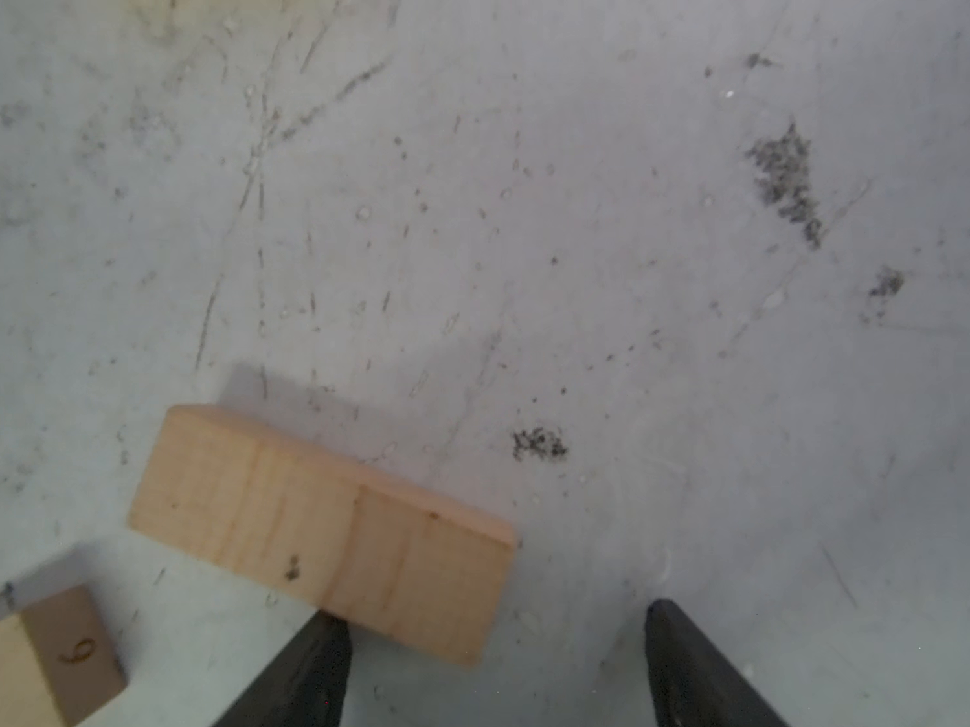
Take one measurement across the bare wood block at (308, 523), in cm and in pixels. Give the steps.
Physical span: about 7.5 cm
Edge pixels: (149, 460), (498, 599)
Apparent span = sqrt((498 - 149)^2 + (599 - 460)^2) = 376 px
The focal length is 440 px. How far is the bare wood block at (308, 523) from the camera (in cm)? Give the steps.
Depth = focal length * physical span / apparent span = 440 * 7.5 / 376 = 8.8 cm
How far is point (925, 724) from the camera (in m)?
0.096
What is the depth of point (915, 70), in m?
0.106
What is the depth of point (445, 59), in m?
0.107
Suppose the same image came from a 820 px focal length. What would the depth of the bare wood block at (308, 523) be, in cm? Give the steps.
Depth = focal length * physical span / apparent span = 820 * 7.5 / 376 = 16.4 cm
